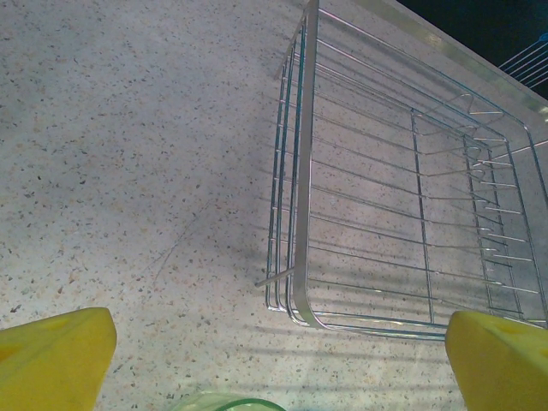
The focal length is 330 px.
Seen from the camera, the spot at (x=433, y=148) lies at a depth of 49.0 cm.
Between the spot at (x=193, y=87) and the spot at (x=51, y=198), the lens is nearest to the spot at (x=51, y=198).
Measured from the camera, the spot at (x=466, y=223) is 47.1 cm away.
Out of the spot at (x=393, y=139) and the spot at (x=415, y=283), closest to the camera is the spot at (x=415, y=283).
